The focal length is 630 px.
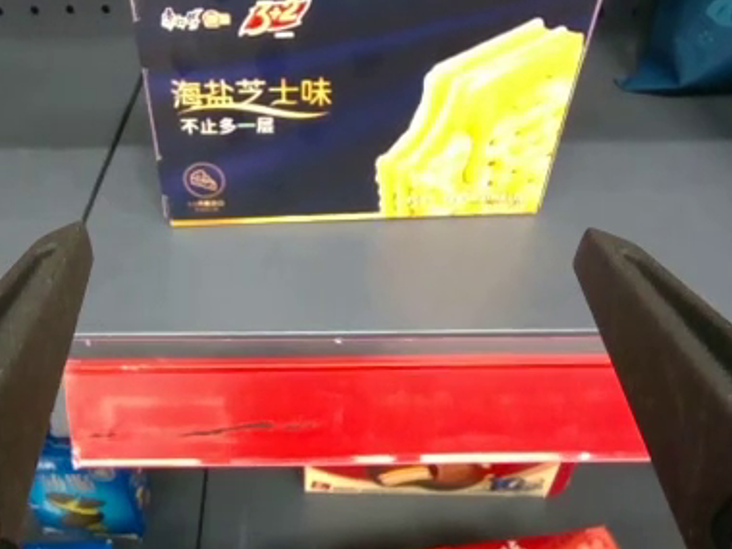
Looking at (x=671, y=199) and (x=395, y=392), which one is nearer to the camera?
(x=395, y=392)

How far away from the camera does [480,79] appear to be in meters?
0.250

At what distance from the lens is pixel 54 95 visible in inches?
14.08

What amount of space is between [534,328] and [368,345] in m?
0.061

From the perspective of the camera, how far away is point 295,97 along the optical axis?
245 millimetres

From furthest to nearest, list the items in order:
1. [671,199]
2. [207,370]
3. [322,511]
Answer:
1. [322,511]
2. [671,199]
3. [207,370]

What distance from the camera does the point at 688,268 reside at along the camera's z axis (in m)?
0.269

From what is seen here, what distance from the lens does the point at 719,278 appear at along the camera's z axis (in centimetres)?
26.6

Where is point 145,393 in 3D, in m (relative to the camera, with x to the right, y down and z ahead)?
(-0.079, 0.043, 0.216)

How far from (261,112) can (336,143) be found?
34mm

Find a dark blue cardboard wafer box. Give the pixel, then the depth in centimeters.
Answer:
(366, 83), 24.6 centimeters

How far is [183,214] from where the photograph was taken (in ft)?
0.889

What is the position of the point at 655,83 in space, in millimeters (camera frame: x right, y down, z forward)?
(171, -114, 393)

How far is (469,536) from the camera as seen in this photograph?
61.2 cm

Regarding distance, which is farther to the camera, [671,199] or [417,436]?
[671,199]

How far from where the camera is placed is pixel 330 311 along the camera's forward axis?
0.776 ft

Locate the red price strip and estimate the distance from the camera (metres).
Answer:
(353, 409), 0.228 metres

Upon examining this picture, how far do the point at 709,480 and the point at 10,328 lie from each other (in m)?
0.100

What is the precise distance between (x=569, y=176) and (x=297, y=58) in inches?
6.08
